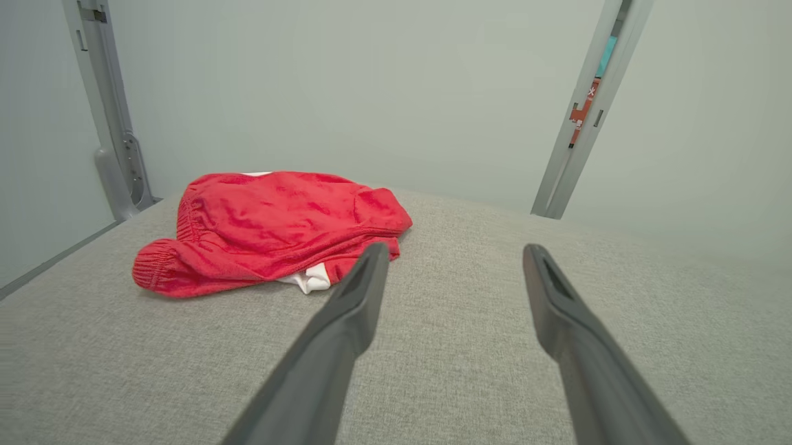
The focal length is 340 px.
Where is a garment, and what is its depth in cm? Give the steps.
Position in the image: (279, 224)
Endpoints: (177, 236), (411, 225)
Span in pixels = sqrt((411 - 177)**2 + (236 - 225)**2) = 234 px
Actual span ~ 20.8 cm
Distance from the camera = focal length * actual span / span in pixels = 340 * 20.8 / 234 = 30.2 cm
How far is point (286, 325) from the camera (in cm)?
23.7
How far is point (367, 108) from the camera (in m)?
0.72
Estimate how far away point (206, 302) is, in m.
0.24
